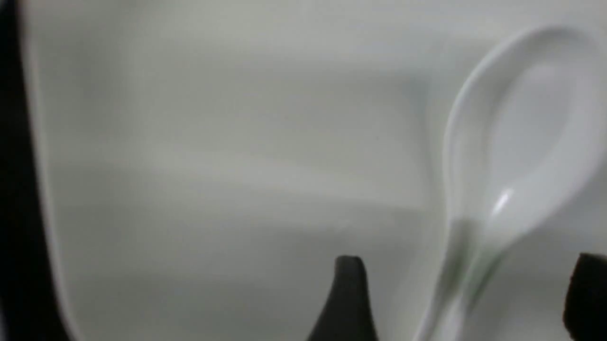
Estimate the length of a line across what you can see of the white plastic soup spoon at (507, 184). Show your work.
Actual size: about 4.7 cm
Endpoints: (443, 176), (576, 193)
Apparent size = sqrt((576 - 443)^2 + (193 - 176)^2) = 134 px
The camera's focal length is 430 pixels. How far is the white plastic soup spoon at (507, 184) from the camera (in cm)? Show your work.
Depth = focal length * actual size / apparent size = 430 * 4.7 / 134 = 15.1 cm
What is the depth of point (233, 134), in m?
0.164
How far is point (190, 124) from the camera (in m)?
0.163
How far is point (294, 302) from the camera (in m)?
0.177
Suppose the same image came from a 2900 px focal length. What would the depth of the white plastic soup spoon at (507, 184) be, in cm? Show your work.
Depth = focal length * actual size / apparent size = 2900 * 4.7 / 134 = 101.7 cm
